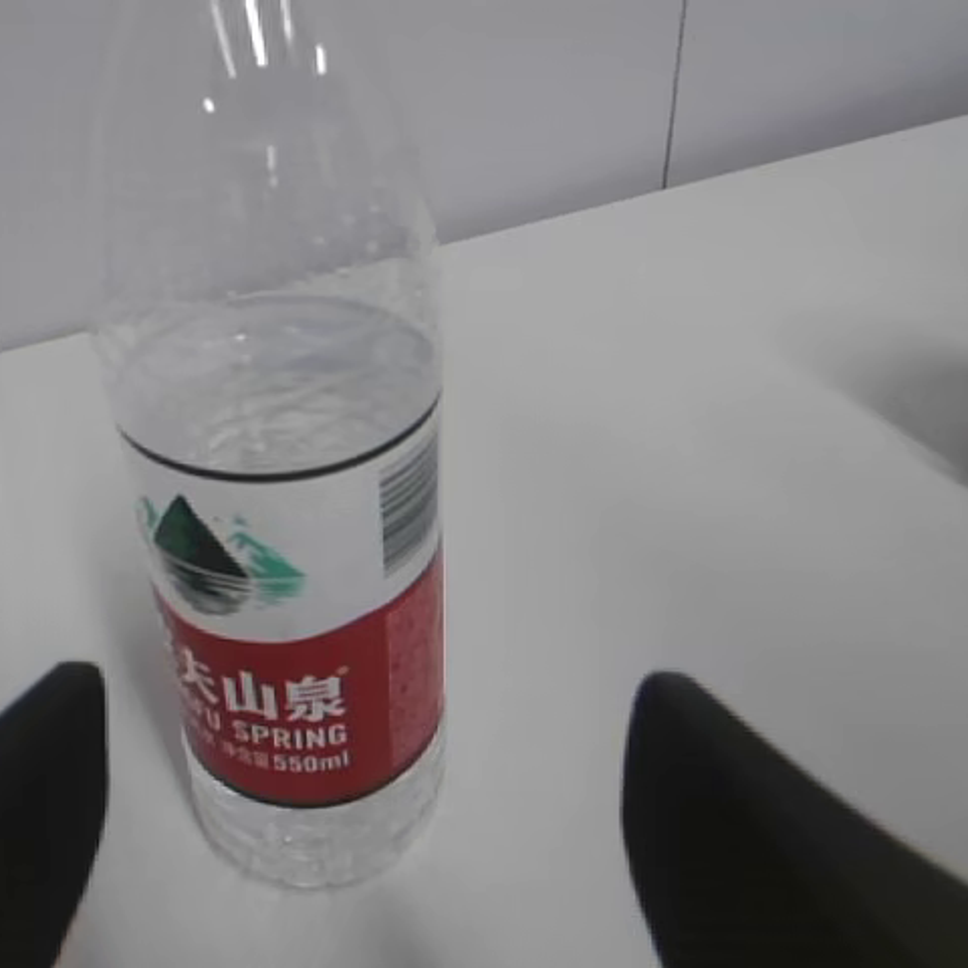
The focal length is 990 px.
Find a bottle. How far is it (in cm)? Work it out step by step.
Pixel: (269, 323)
Endpoints: (124, 444), (437, 441)
Apparent span = sqrt((437 - 124)**2 + (444 - 441)**2) = 313 px
Physical span ~ 5.3 cm
Depth = focal length * physical span / apparent span = 990 * 5.3 / 313 = 16.8 cm
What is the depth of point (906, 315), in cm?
42.4
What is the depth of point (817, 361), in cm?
39.8
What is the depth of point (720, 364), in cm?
40.1
